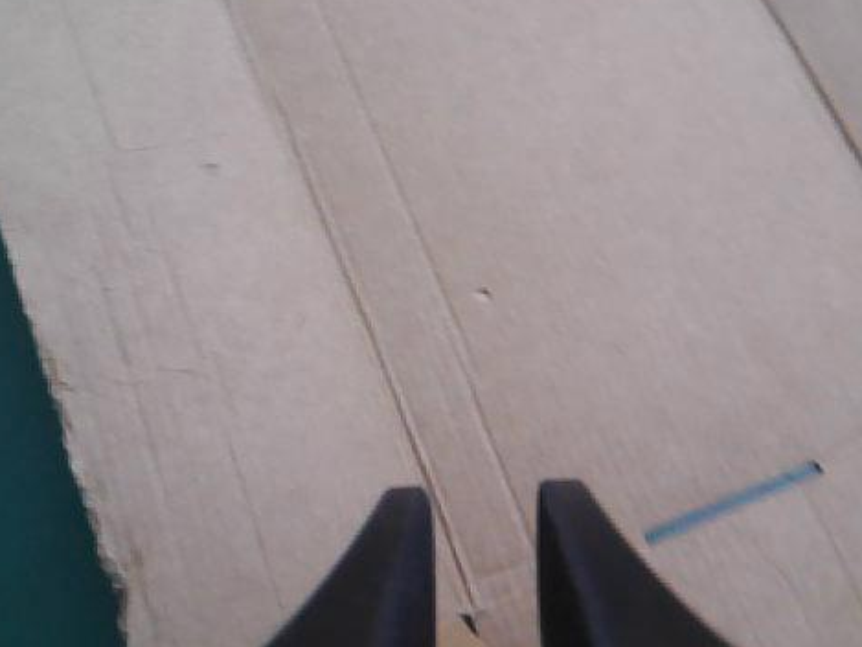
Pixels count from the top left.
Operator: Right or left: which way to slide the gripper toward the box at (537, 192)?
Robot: For the box at (537, 192), it's right.
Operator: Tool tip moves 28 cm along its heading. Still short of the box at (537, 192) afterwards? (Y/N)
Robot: N
